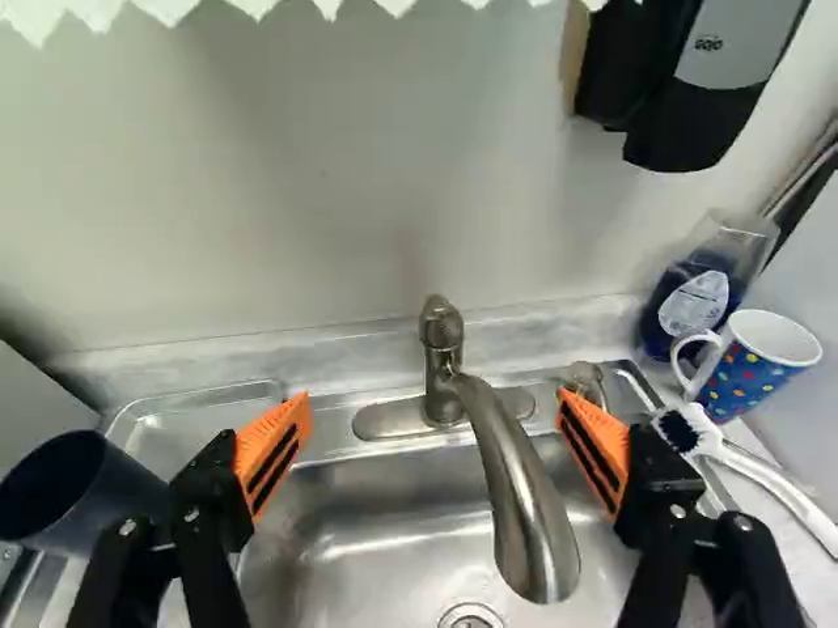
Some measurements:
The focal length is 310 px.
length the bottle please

20.7 centimeters, roughly.

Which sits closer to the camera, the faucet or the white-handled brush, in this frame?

The faucet sits closer.

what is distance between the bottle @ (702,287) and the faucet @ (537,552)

Best guess: 37.7 centimeters.

